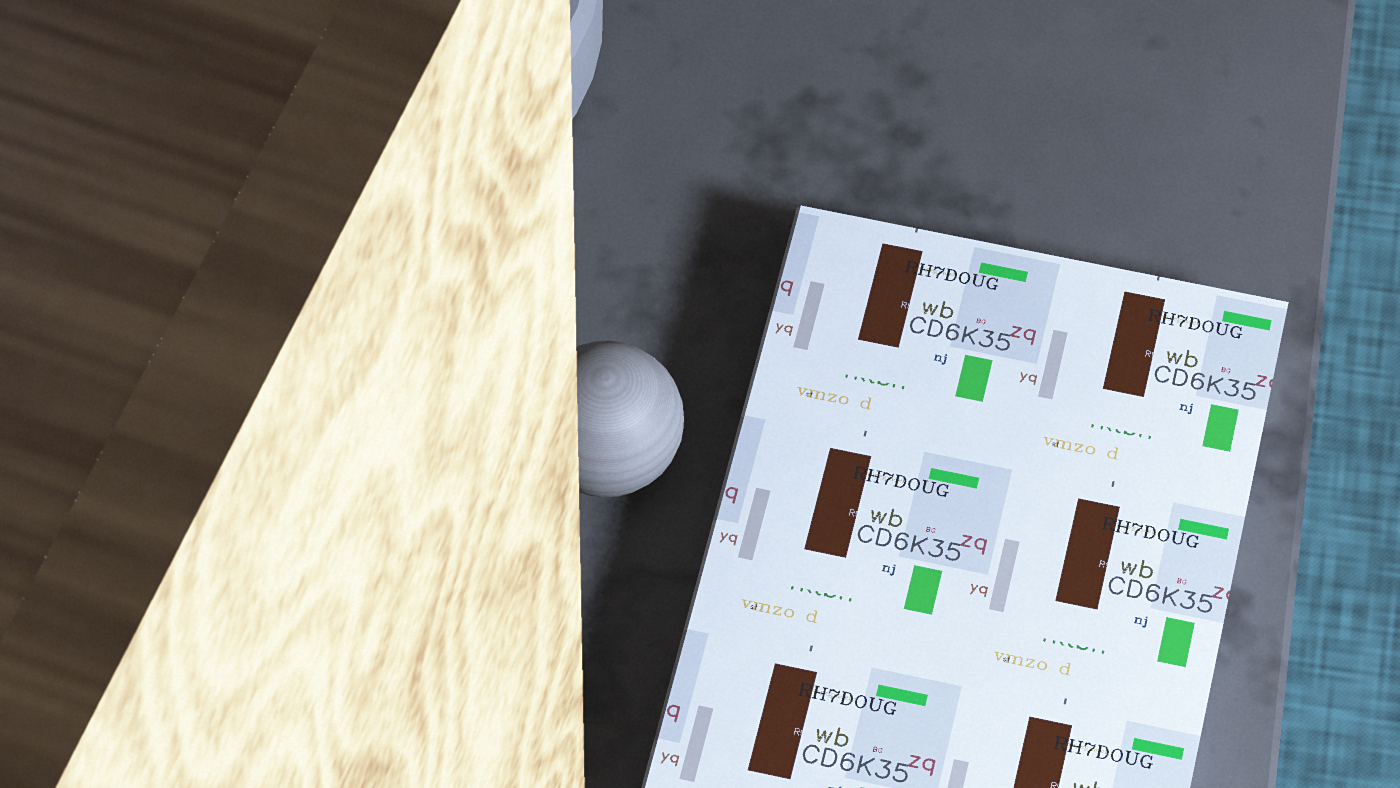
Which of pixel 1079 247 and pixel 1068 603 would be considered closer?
pixel 1068 603

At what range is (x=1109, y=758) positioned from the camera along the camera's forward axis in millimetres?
1224

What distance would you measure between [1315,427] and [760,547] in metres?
0.92

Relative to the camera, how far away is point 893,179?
4.400ft

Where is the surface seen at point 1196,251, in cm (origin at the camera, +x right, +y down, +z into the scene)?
(13.2, -3.8, 133.0)

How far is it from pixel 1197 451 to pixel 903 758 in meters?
0.12

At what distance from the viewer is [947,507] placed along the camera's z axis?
4.137 feet

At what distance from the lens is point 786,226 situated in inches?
52.47

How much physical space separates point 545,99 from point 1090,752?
59.4cm

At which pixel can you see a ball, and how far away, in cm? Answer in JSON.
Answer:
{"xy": [624, 418], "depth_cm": 125.8}

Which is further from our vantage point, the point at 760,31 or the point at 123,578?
the point at 760,31

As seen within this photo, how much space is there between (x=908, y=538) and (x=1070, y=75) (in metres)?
0.17

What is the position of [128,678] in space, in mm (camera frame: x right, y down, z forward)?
(-63, 32, 556)

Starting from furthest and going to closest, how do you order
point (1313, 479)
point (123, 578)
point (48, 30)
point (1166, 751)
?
1. point (1313, 479)
2. point (1166, 751)
3. point (48, 30)
4. point (123, 578)

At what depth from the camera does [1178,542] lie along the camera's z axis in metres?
1.26

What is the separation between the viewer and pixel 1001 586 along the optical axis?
124.9 cm

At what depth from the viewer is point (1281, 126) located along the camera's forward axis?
135.2 centimetres

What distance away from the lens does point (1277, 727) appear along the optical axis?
1.26m
